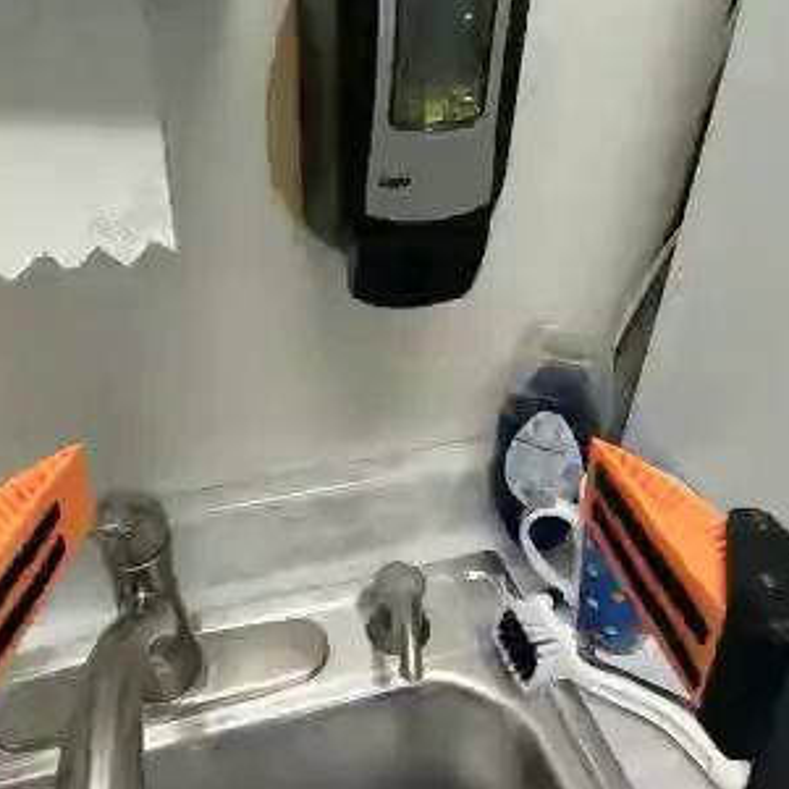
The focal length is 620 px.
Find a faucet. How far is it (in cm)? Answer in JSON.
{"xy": [397, 622], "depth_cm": 51.8}
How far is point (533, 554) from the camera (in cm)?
52.3
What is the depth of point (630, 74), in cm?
45.4
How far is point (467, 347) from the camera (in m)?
0.554
